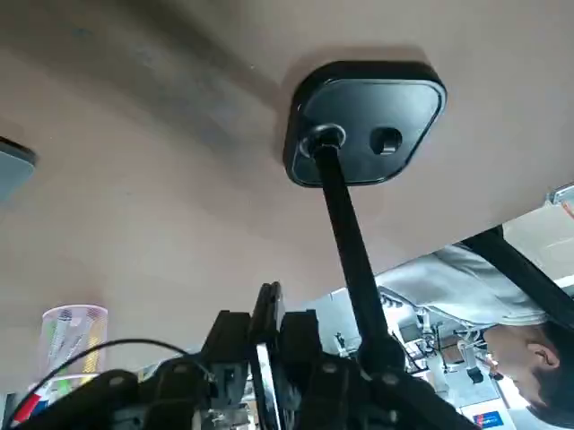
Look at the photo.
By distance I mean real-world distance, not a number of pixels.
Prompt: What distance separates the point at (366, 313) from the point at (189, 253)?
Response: 28.3 centimeters

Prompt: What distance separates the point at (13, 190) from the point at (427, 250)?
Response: 57.1 centimeters

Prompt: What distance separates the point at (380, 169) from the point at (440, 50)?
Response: 11.2 centimeters

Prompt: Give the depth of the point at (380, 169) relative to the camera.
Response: 33.0 centimeters

